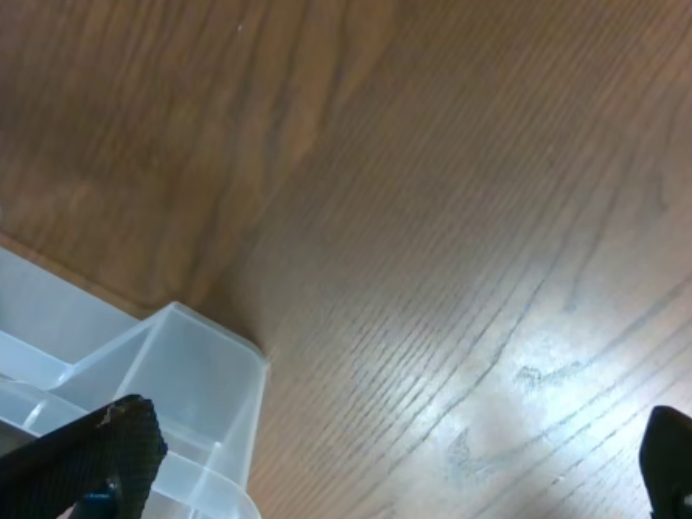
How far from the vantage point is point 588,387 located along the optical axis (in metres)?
0.305

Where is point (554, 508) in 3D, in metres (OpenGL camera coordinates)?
(0.144, -0.172, -0.333)

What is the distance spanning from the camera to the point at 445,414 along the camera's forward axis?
0.315m

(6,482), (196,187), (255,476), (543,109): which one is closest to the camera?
(6,482)

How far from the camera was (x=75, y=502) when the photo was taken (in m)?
0.078

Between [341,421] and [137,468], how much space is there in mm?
238

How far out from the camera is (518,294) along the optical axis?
290mm

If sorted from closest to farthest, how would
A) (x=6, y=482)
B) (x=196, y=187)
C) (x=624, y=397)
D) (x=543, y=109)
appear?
(x=6, y=482) < (x=543, y=109) < (x=196, y=187) < (x=624, y=397)

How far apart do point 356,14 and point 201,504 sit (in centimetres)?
22.6

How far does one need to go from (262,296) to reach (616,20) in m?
0.242

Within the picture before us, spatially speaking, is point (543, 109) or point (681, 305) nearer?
point (543, 109)

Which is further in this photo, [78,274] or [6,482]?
[78,274]

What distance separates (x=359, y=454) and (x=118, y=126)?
23.9cm

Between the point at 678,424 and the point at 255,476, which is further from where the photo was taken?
the point at 255,476

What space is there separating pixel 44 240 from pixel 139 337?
0.074m

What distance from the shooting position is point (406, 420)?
31.8 centimetres

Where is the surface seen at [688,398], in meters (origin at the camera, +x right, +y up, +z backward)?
(0.221, -0.090, -0.304)

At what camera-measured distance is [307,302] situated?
0.298m

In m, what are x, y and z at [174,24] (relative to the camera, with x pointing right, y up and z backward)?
(-0.084, 0.117, -0.259)

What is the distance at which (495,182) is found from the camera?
272 mm

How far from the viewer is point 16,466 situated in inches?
2.70

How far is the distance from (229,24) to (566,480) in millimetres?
345

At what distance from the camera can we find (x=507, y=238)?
28.1cm
